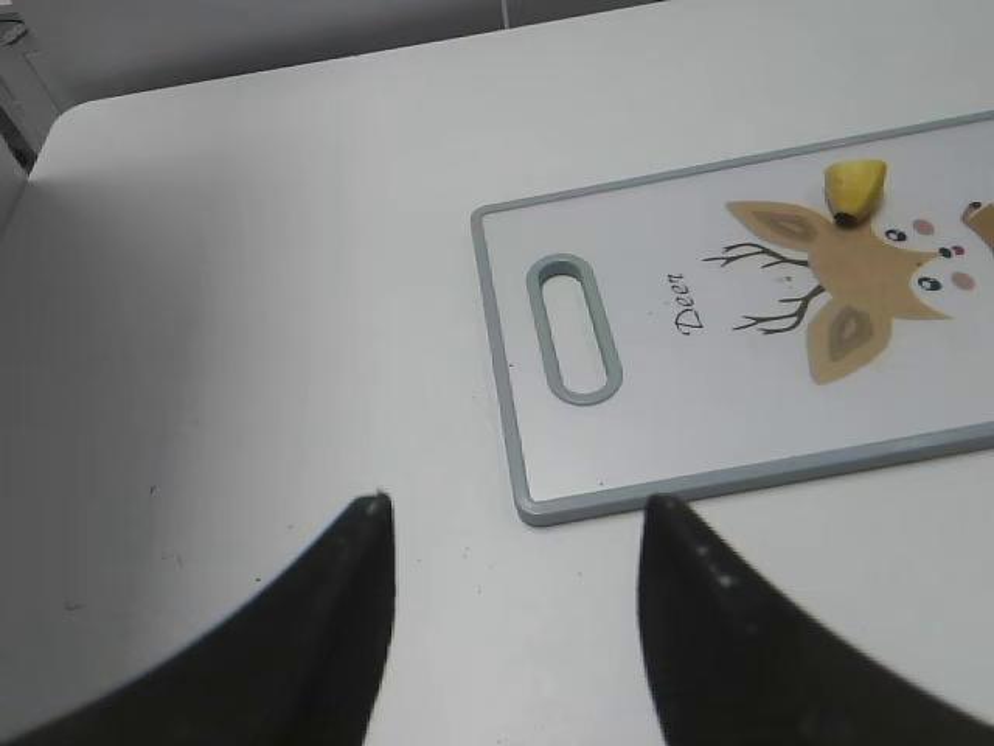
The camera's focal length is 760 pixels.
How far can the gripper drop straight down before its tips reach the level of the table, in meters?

0.214 m

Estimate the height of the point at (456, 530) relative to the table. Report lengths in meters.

0.000 m

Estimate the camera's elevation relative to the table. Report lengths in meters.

0.329 m

